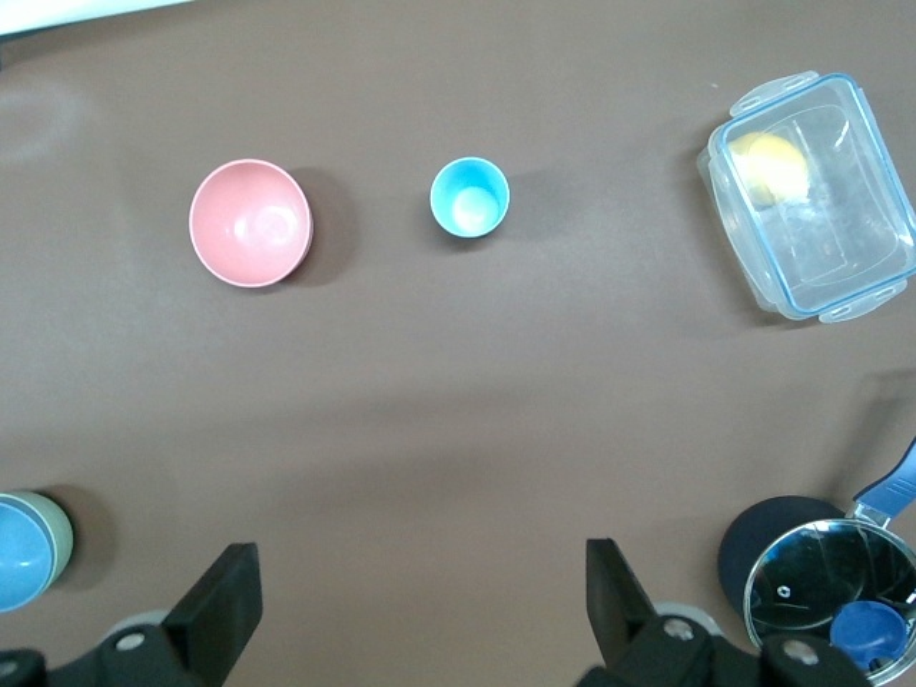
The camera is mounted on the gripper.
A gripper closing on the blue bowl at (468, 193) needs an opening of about 8 cm.
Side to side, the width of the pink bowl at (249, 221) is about 13 cm.
